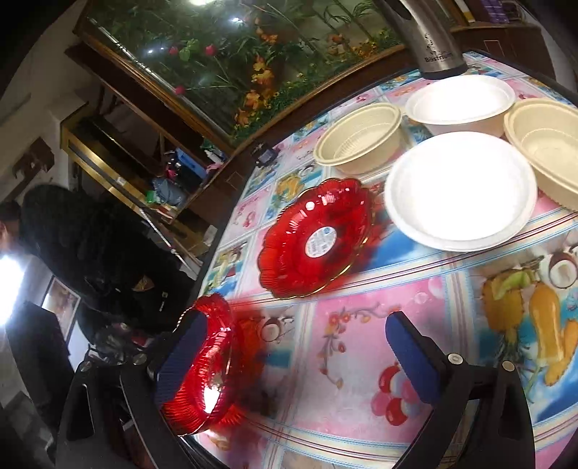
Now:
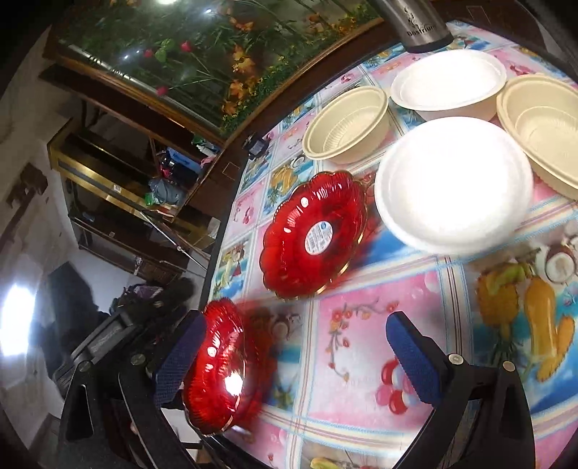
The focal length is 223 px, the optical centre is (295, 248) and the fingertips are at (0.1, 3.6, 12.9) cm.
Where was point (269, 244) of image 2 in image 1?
[269, 245]
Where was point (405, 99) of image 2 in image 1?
[418, 115]
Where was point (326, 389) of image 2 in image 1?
[316, 397]
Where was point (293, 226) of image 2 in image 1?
[296, 229]
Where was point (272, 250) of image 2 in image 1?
[271, 251]
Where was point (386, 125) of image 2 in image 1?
[396, 142]
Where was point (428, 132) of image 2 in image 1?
[438, 144]
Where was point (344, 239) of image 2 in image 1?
[347, 244]
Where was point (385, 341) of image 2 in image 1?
[385, 343]
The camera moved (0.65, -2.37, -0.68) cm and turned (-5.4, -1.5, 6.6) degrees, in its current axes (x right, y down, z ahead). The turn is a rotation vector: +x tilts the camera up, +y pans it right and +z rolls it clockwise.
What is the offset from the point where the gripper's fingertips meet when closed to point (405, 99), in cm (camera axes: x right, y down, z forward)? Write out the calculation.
Same point in image 1: (418, 115)
Lens distortion: too large to triangulate
Depth by eye ≈ 18.8 cm
Right of the camera ≈ 12.6 cm
Down from the camera ≈ -17.0 cm
Offset = (right, down, depth) − fingertips = (12.6, -17.0, 18.8) − (0.1, 3.6, 12.9) = (12.5, -20.6, 5.9) cm
Would the fingertips close on that exact spot? no
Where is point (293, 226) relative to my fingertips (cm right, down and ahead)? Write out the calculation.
Same point in image 1: (296, 229)
Lens distortion: small
Corrected for the turn = (296, 229) rotated by (5.4, 1.5, -6.6) degrees = (298, 207)
Disparity in y = 207 − 226 = -19 px
Pixels from centre = 207 − 248 = -41 px
Depth = (focal length × move down − pixels from centre × move ahead) / disparity = (223 × (-2.37) − (-41) × (-0.68)) / (-19) = (-528.51 − 27.88) / (-19) = -556.39 / (-19) = 29.3 cm
Right of the camera = (x − centre x) × depth / focal length = (293 − 295) × 29.3 / 223 = -0.3 cm
Down from the camera = (y − centre y) × depth / focal length = (226 − 248) × 29.3 / 223 = -2.9 cm
Offset = (right, down, depth) − fingertips = (-0.3, -2.9, 29.3) − (0.1, 3.6, 12.9) = (-0.4, -6.5, 16.4) cm
Would the fingertips close on that exact spot? no
